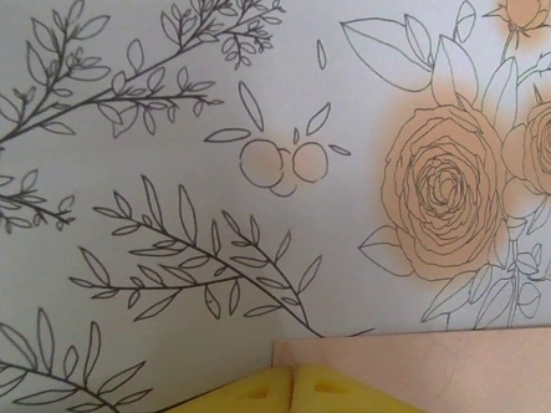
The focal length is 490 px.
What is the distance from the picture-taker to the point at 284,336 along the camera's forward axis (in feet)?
0.310

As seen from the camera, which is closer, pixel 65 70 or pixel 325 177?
pixel 65 70

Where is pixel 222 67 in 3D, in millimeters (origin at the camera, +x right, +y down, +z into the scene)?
(-10, -25, 88)

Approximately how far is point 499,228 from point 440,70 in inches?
1.66

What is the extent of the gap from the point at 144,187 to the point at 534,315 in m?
0.107

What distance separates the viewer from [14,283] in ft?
0.242

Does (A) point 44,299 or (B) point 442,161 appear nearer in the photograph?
(A) point 44,299

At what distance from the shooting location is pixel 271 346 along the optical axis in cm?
9.3

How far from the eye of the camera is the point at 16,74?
0.074 m

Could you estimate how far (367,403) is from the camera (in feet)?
0.241

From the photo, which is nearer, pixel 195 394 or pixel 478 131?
pixel 195 394

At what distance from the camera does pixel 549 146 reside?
0.426 feet

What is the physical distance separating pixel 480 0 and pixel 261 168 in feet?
0.239

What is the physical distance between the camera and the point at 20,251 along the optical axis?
74 mm

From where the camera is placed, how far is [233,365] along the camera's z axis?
0.090 metres

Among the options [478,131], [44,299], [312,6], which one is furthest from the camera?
[478,131]

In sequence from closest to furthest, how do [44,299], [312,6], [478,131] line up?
[44,299], [312,6], [478,131]

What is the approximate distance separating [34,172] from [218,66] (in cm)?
3.6

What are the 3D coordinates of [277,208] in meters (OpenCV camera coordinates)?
(0.001, 0.000, 0.094)

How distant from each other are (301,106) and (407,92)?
0.027m

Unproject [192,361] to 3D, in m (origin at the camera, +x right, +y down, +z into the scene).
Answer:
(-0.015, 0.028, 0.086)

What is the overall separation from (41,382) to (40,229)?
0.079 ft

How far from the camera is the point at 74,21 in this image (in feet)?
0.254
